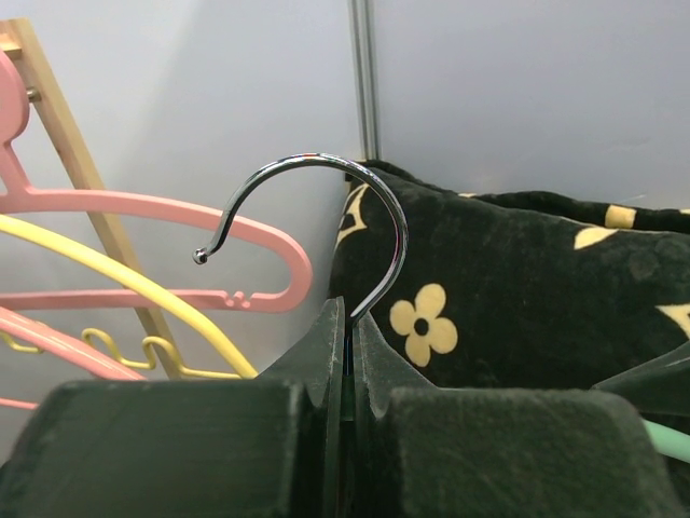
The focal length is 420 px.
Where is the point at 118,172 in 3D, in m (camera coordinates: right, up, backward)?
(-0.291, 0.113, -0.521)

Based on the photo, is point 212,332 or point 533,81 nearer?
point 212,332

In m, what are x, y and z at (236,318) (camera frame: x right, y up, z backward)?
(-0.200, -0.097, -0.734)

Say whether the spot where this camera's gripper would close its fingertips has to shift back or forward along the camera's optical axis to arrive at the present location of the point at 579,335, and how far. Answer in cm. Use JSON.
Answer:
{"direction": "forward", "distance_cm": 31.8}

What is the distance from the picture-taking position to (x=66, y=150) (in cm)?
32.8

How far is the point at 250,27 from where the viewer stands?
595 mm

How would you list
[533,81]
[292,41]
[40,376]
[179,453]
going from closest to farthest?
[179,453]
[40,376]
[533,81]
[292,41]

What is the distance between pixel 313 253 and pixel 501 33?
481mm

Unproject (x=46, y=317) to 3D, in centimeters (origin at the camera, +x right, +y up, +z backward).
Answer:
(-37.0, -6.7, -50.5)

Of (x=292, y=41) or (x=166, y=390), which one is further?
(x=292, y=41)

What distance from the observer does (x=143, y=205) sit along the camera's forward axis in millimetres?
303

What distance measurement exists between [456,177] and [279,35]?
1.229ft

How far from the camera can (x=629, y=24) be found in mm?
500

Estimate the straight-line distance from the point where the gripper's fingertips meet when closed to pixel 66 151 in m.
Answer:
0.307

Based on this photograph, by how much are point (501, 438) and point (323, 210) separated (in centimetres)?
79.5

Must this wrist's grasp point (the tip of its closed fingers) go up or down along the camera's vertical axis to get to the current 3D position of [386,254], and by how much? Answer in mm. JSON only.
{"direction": "up", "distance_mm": 32}

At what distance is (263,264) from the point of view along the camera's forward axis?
739mm

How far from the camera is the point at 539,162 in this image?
0.645 m

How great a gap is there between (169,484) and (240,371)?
0.826ft

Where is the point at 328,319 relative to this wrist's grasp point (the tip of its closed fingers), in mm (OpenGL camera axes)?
(-6, 2, 26)

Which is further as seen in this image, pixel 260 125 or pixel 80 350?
pixel 260 125

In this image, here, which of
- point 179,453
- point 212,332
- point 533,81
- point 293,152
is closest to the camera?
point 179,453

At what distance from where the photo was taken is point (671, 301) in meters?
0.438

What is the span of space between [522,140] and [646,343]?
348 mm

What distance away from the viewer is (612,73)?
53.2 centimetres

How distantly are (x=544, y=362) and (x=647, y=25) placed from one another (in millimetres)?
413

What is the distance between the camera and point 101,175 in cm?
50.8
